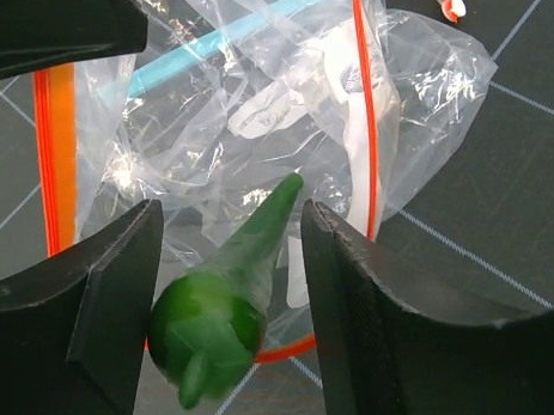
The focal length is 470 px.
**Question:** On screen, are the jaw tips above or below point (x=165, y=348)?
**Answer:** Above.

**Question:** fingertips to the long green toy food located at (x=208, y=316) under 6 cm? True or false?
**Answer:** True.

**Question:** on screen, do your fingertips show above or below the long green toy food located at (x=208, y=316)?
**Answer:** Above.

